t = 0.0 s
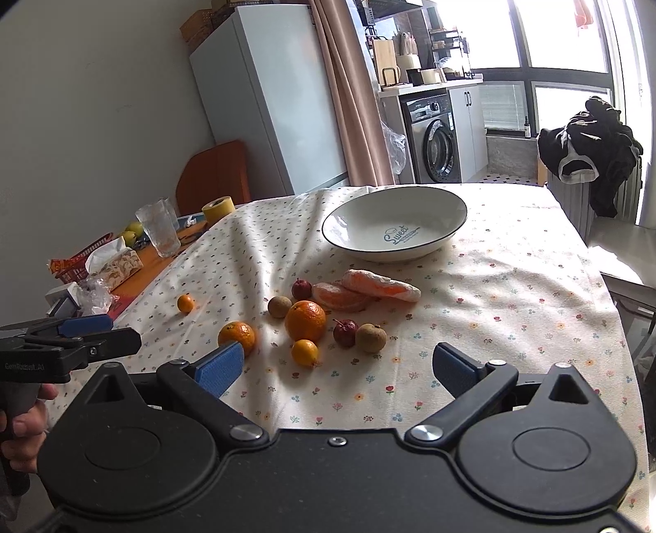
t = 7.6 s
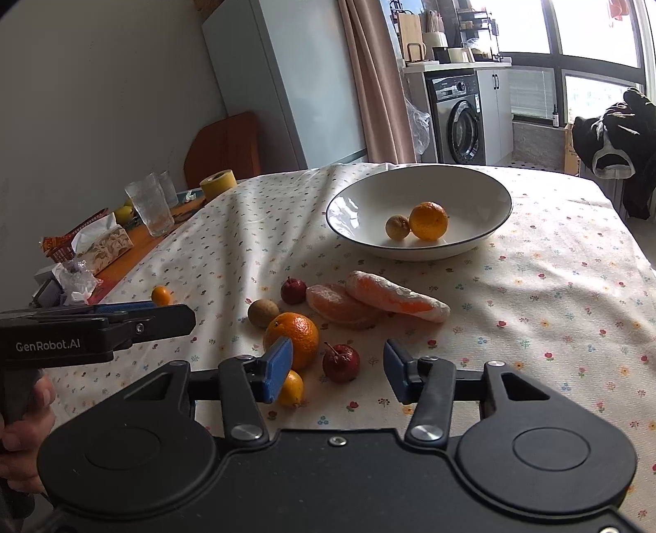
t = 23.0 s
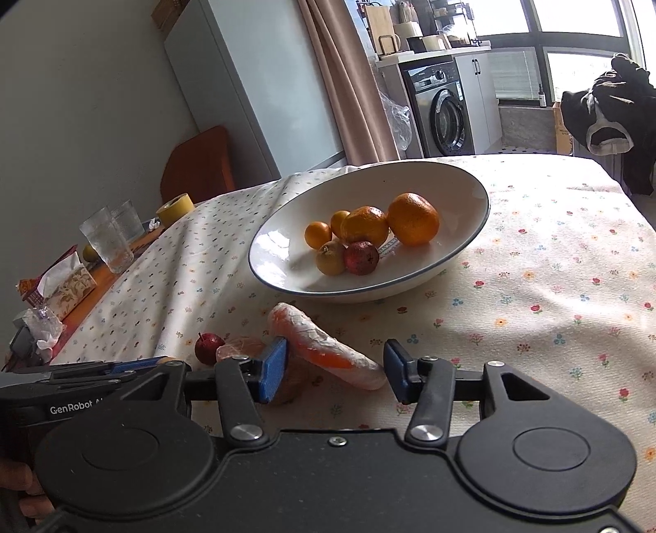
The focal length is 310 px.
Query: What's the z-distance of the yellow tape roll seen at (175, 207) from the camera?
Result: It's roughly 556 mm from the lens.
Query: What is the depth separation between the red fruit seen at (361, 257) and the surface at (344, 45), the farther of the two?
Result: 762 mm behind.
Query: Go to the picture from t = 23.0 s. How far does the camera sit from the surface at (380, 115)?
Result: That's 1171 mm.
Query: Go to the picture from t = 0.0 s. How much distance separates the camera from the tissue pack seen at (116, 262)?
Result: Estimated at 587 mm.
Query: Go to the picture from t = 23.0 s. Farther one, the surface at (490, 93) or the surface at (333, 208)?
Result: Farther: the surface at (490, 93)
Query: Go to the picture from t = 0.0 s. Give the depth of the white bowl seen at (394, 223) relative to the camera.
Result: 460 mm from the camera.
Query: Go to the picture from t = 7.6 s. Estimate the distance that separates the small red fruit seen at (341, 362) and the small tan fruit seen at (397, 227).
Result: roughly 160 mm
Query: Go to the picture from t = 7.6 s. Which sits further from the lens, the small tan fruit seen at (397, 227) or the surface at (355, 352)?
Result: The small tan fruit seen at (397, 227), by depth.
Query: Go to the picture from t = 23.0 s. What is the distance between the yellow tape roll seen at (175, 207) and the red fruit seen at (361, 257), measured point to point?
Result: 483 mm
